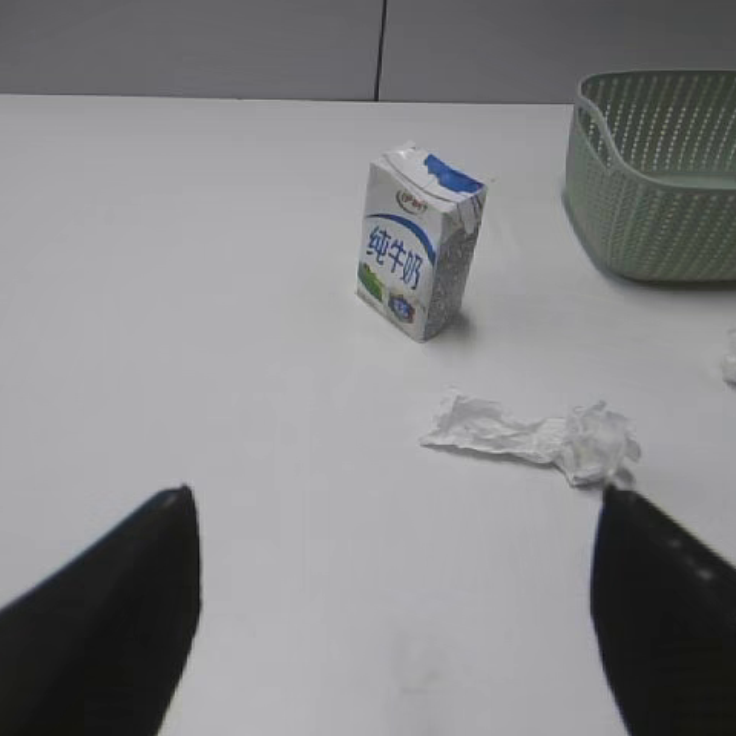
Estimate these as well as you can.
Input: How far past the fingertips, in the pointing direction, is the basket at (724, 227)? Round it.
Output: 36 centimeters ahead.
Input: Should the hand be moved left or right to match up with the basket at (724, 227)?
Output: Right, no doubt.
